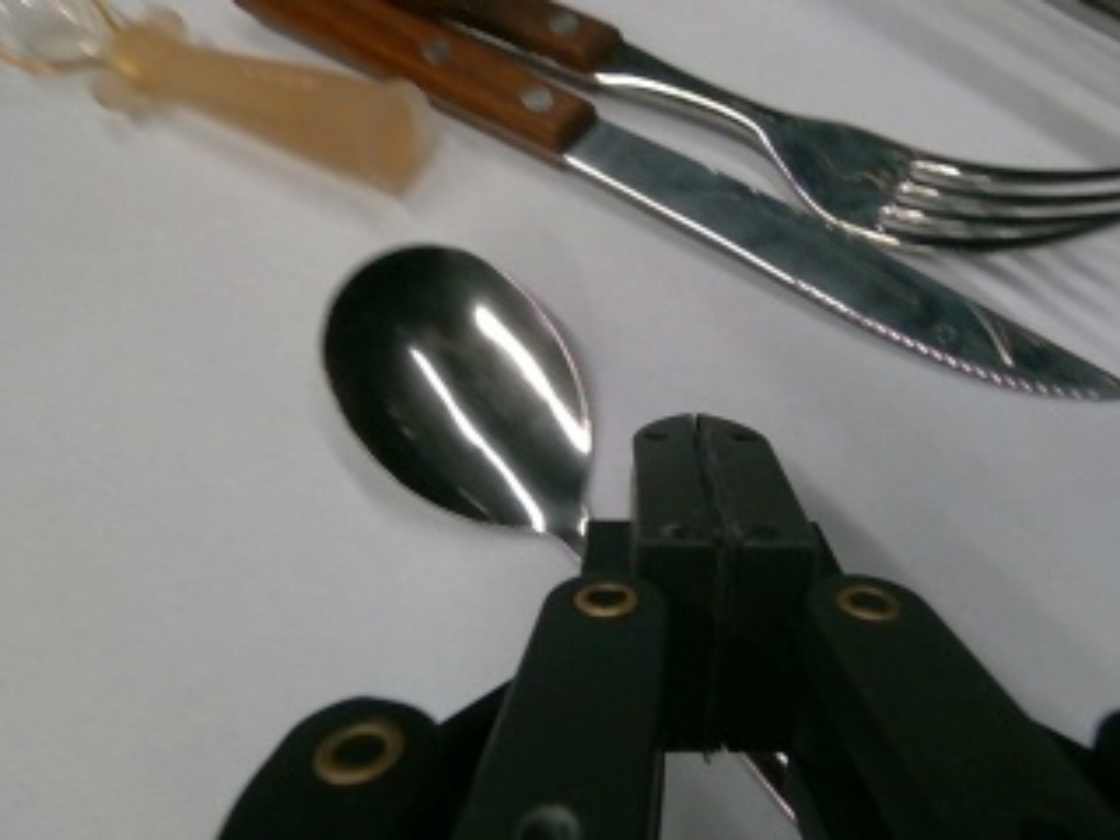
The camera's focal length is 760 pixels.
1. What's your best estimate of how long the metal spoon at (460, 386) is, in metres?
roughly 0.050 meters
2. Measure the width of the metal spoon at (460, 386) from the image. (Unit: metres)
roughly 0.035 meters
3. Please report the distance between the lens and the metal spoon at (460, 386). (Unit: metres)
roughly 0.119 meters
